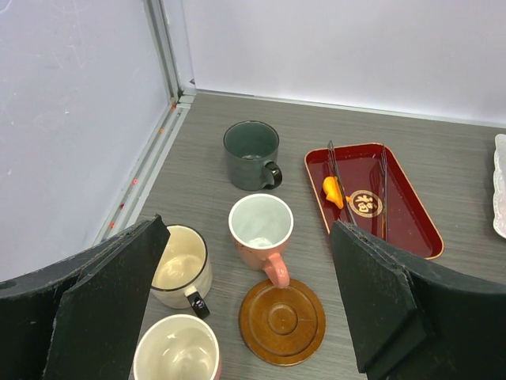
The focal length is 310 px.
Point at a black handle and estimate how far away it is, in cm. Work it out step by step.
Location: (199, 306)
Edges: (192, 294), (205, 317)
Apparent span = sqrt((205 - 192)^2 + (317 - 294)^2) = 26 px
Physical span: about 3.2 cm
Depth = focal length * physical span / apparent span = 310 * 3.2 / 26 = 38.2 cm
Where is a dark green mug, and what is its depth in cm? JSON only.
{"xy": [250, 142], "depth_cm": 54.4}
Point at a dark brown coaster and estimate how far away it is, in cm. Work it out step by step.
Location: (281, 321)
Edges: (240, 323), (325, 321)
Apparent span = sqrt((325 - 240)^2 + (323 - 321)^2) = 85 px
Physical span: about 10.9 cm
Depth = focal length * physical span / apparent span = 310 * 10.9 / 85 = 39.8 cm
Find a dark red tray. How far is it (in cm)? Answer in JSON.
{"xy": [413, 233], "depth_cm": 48.8}
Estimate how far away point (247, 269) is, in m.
0.456
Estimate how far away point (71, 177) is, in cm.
45.4
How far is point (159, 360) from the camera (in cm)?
33.1
